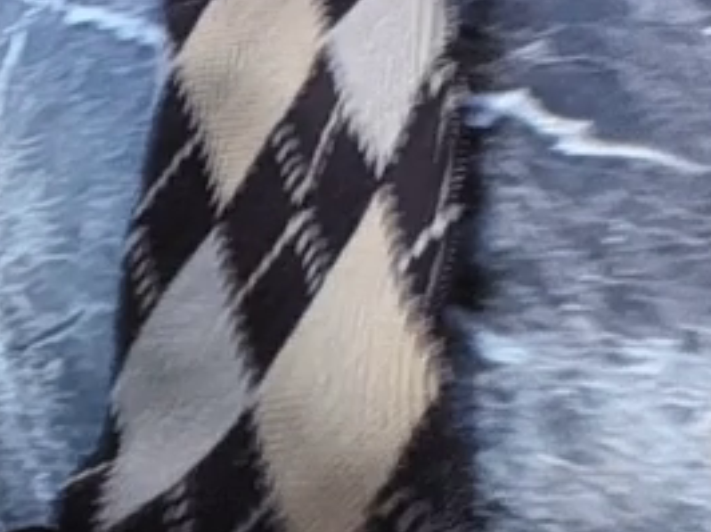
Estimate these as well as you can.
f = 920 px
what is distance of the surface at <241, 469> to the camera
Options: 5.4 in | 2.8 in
5.4 in

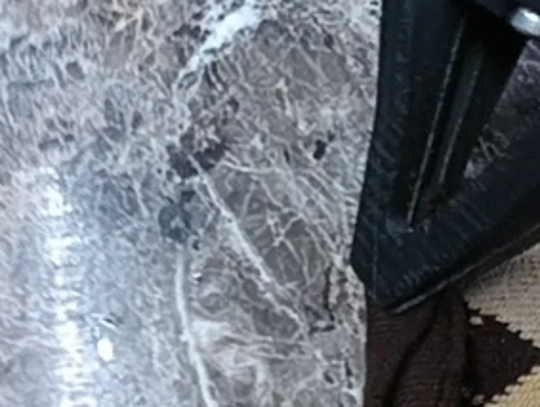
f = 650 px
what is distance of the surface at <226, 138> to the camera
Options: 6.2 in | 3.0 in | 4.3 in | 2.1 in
6.2 in

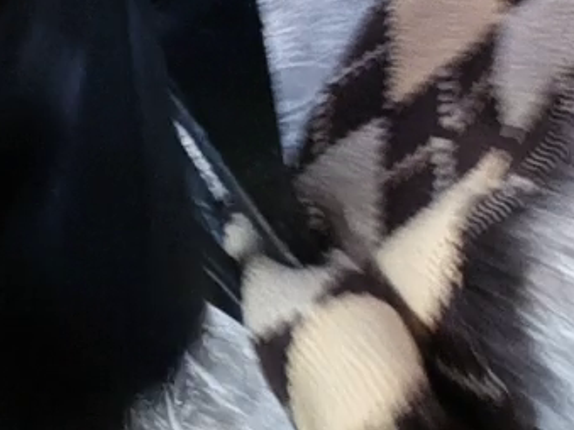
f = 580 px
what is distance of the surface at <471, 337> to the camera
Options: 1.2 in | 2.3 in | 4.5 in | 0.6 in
4.5 in

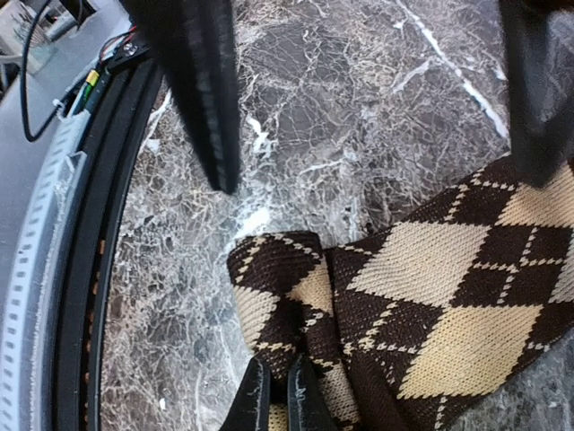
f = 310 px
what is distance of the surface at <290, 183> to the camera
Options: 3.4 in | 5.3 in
5.3 in

